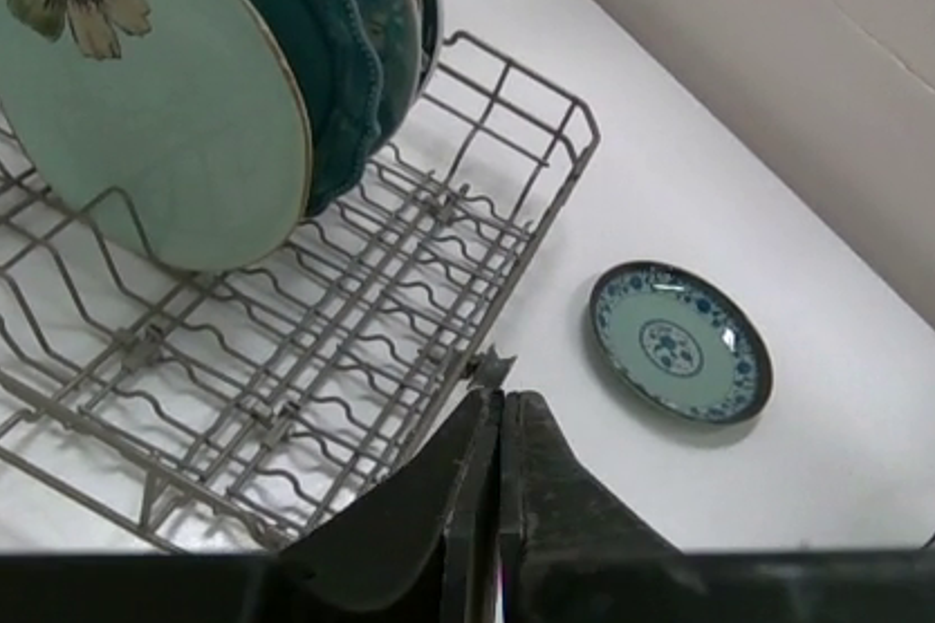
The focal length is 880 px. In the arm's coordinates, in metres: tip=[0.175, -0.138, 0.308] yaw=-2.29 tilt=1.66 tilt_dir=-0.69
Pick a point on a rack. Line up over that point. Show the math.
Rack: pixel (223, 408)
Where the gripper would land: below the image
Offset right in the image ≈ -0.051 m
Offset up in the image ≈ 0.198 m
Image right, in the arm's axes = (cos(yaw), sin(yaw)) = (cos(-2.29), sin(-2.29)) = (-0.659, -0.752)
Image up, in the arm's axes = (-sin(yaw), cos(yaw)) = (0.752, -0.659)
Move = offset right × image right + offset up × image up = -0.051 × (-0.659, -0.752) + 0.198 × (0.752, -0.659) = (0.183, -0.092) m
New position = tip + move = (0.175, -0.138) + (0.183, -0.092) = (0.358, -0.230) m
Length of the move = √(0.183² + (-0.092)²) = 0.205 m
Lined up already (within 0.02 m)? 0.205 ≥ 0.02, so no
